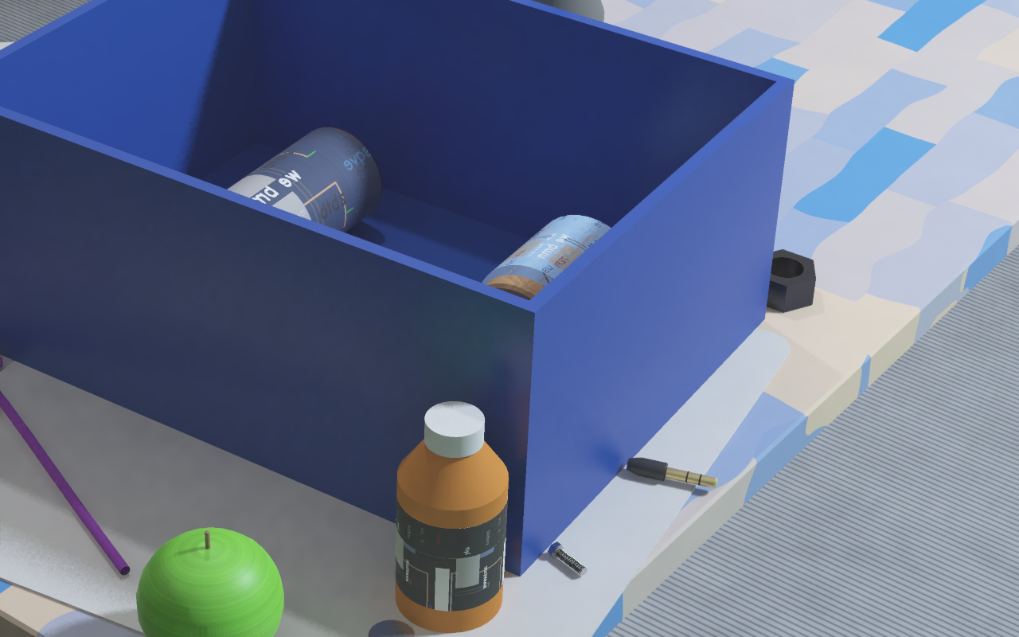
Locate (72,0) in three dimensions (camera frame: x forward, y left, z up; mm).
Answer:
(3726, 729, 530)

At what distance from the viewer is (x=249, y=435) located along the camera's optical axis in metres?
1.26

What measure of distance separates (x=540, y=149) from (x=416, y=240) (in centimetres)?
10.5

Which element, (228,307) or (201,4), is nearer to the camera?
(228,307)

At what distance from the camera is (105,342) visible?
128.9 cm

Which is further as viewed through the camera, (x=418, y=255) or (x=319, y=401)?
(x=418, y=255)

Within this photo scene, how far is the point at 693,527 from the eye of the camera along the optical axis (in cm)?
124.9

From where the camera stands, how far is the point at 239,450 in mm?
1270

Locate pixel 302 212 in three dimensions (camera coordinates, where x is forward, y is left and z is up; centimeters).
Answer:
(139.2, 12.9, 6.6)

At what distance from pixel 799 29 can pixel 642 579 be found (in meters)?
0.68

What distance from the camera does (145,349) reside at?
127.3 cm

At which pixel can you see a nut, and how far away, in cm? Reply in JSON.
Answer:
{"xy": [790, 282], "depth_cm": 141.4}

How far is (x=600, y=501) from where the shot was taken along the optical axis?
1.25 m

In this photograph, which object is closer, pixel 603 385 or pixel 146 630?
pixel 146 630

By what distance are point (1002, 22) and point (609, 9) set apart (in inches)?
12.38

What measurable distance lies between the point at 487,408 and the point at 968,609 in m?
1.51

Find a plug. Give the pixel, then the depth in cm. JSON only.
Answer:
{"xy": [665, 471], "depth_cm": 126.5}

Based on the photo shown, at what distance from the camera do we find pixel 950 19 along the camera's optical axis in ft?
5.86

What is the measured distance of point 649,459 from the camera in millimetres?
1270
